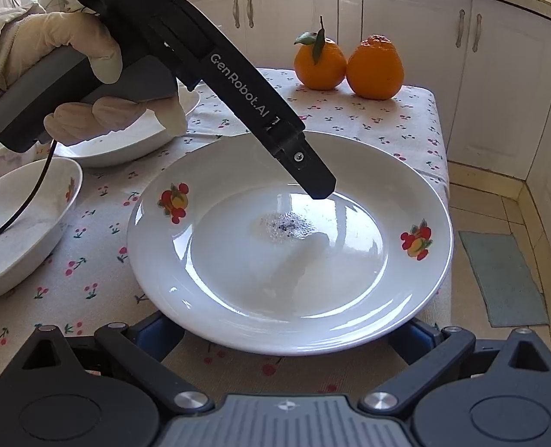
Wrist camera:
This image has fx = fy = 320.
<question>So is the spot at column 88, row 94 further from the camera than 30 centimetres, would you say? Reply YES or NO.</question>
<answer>NO</answer>
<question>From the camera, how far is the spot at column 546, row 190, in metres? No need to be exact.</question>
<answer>Roughly 0.82 metres</answer>
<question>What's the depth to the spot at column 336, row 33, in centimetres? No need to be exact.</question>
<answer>Roughly 100 centimetres</answer>
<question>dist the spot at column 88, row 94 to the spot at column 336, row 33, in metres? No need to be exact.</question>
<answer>Roughly 1.10 metres</answer>
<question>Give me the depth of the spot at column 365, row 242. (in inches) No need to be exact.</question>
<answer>Roughly 7 inches</answer>
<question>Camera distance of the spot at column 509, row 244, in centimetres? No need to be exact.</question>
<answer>Roughly 90 centimetres</answer>
